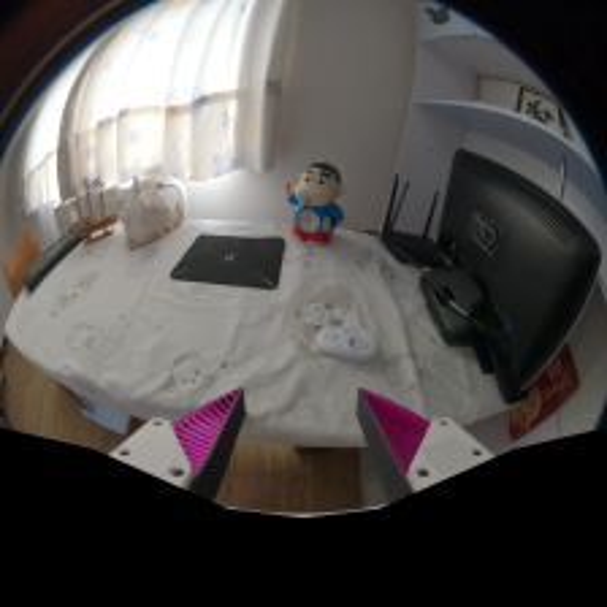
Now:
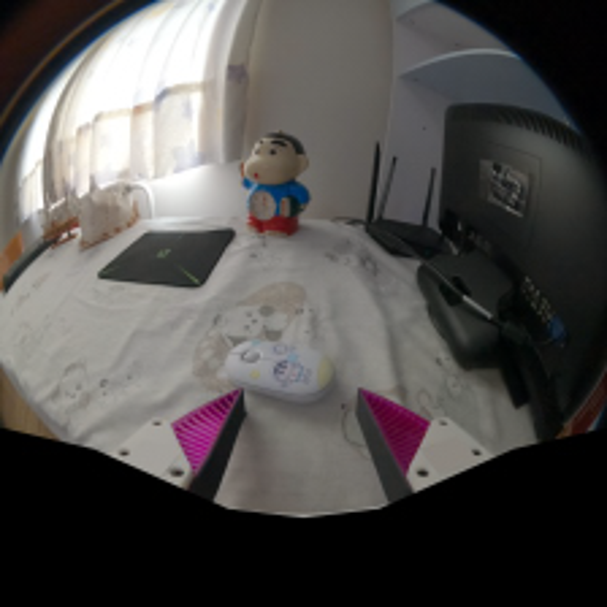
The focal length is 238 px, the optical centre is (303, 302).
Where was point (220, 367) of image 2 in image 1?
[312, 344]
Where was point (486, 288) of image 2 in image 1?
[465, 296]
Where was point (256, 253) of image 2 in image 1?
[308, 261]
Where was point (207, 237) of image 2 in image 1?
[262, 244]
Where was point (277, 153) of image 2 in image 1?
[324, 183]
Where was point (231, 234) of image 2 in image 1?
[282, 242]
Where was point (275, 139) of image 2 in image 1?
[322, 171]
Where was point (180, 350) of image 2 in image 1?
[281, 335]
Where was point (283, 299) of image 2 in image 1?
[337, 298]
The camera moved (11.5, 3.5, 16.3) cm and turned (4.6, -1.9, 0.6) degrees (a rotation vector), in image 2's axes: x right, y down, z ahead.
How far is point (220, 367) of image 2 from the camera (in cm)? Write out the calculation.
In image 1: (312, 344)
Lens distortion: too large to triangulate
Depth ≈ 23.0 cm
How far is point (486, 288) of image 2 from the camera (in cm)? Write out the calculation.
In image 1: (465, 296)
Lens distortion: too large to triangulate
Depth ≈ 24.9 cm
